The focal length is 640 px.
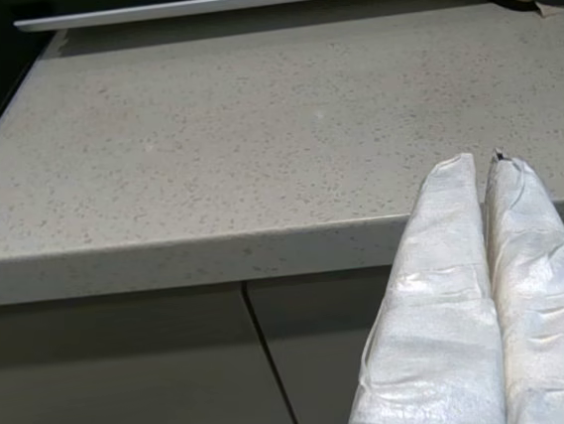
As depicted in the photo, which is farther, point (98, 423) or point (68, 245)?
point (98, 423)

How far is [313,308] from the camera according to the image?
1.294ft

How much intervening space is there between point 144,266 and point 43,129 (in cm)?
15.5

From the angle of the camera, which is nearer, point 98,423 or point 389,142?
point 389,142

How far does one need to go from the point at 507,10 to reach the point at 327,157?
218 mm

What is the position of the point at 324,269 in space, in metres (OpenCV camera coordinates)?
(0.023, 0.031, 0.355)

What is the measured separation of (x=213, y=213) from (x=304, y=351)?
11.8cm

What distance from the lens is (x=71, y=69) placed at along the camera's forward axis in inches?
20.23

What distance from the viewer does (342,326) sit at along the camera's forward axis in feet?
1.339

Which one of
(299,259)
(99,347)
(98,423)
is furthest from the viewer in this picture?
(98,423)

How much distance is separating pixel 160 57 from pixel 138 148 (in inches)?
4.29

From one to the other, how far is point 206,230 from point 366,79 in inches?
6.39

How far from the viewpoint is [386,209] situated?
0.345 m

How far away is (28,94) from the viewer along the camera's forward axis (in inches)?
19.59

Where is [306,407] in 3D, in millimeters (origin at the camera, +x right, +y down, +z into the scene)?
(18, 143, 475)

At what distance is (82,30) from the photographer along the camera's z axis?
0.556 metres

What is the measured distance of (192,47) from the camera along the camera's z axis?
513 millimetres

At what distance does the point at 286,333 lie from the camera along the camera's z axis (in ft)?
1.352

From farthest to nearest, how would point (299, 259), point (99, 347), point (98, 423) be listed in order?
1. point (98, 423)
2. point (99, 347)
3. point (299, 259)

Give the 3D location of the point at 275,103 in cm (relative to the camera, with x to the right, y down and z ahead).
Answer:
(-0.4, -7.3, 43.9)

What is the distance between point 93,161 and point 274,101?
11.8 cm

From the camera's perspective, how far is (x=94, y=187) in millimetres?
408

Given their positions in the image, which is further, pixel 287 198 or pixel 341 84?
pixel 341 84
